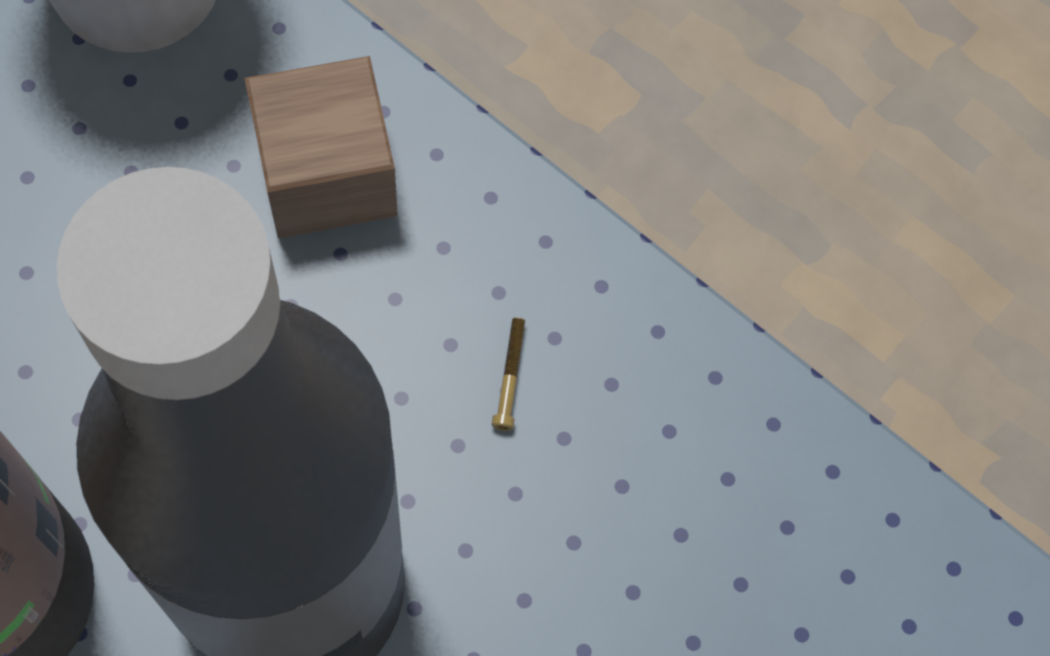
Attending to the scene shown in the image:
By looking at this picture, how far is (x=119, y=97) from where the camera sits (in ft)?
1.687

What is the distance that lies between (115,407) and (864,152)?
1.166m

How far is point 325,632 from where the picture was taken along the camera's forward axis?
0.389 meters

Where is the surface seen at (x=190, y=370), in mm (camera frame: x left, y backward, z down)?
(47, -252, 6)

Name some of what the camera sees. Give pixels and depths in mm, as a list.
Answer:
- bolt [509,377]: 486 mm
- cube [323,146]: 474 mm

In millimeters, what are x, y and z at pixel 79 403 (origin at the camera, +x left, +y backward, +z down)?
(121, -483, 21)

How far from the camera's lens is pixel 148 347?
248 millimetres

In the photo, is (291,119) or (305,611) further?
(291,119)

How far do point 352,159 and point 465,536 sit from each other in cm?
10.5

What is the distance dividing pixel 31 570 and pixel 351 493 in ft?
0.364

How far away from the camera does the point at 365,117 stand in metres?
0.478

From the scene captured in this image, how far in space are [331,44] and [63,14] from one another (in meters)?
0.077

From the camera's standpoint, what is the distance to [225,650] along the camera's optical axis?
395mm

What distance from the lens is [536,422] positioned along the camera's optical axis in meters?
0.487

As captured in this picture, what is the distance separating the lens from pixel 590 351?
0.495 m

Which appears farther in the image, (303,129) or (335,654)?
(303,129)

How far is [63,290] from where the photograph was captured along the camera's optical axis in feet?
0.820

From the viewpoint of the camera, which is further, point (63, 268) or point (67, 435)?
point (67, 435)
